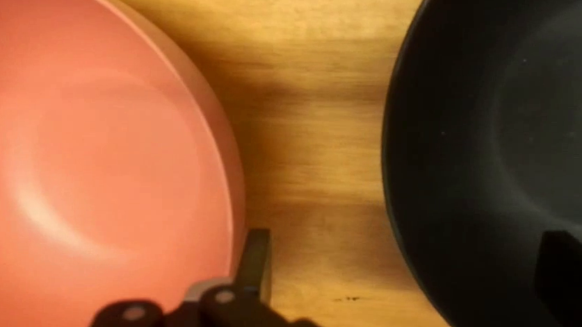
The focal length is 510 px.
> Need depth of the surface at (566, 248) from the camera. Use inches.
5.5 in
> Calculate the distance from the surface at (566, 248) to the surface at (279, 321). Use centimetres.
9.1 cm
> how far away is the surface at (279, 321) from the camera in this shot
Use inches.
3.9 in
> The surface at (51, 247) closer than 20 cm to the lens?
No
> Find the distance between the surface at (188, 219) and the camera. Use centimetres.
25.2 cm
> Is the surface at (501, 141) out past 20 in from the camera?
No
